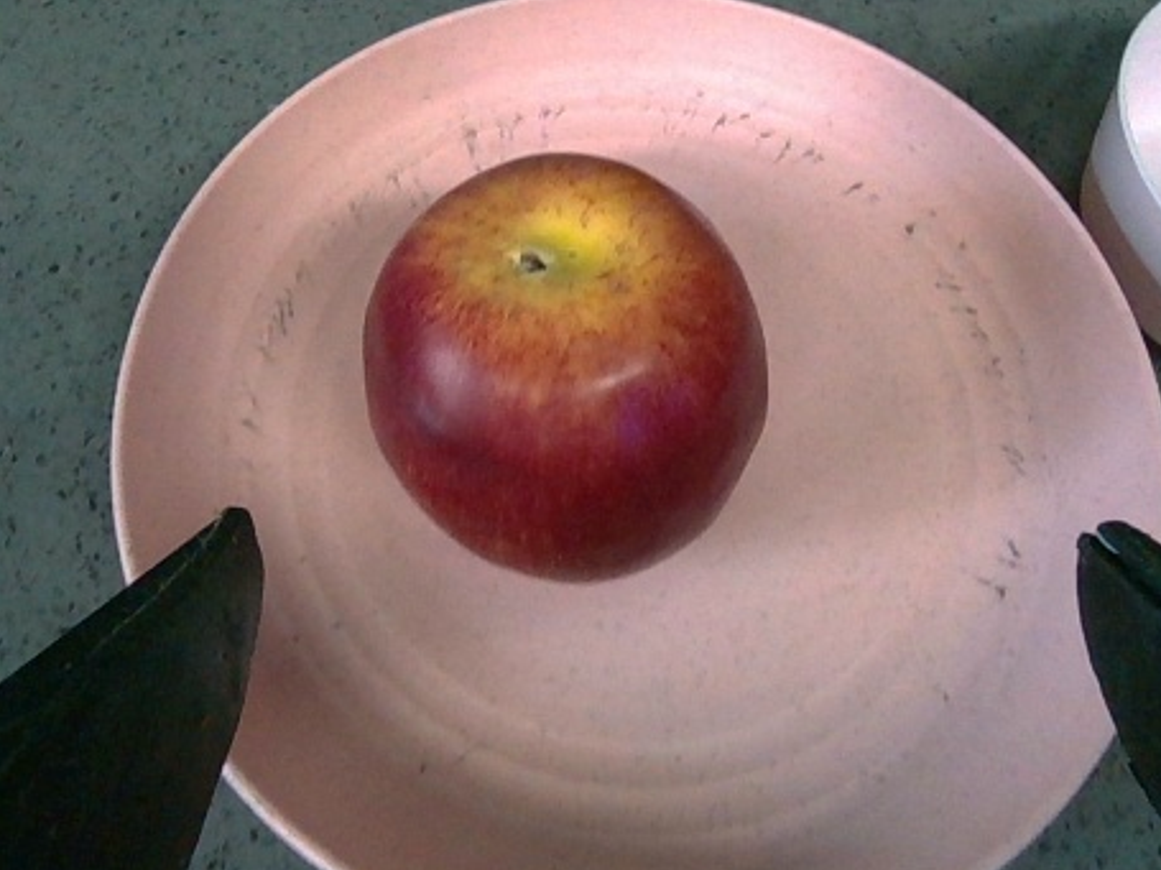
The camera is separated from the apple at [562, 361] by 16.6 centimetres.
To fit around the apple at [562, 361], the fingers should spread 7.3 centimetres.
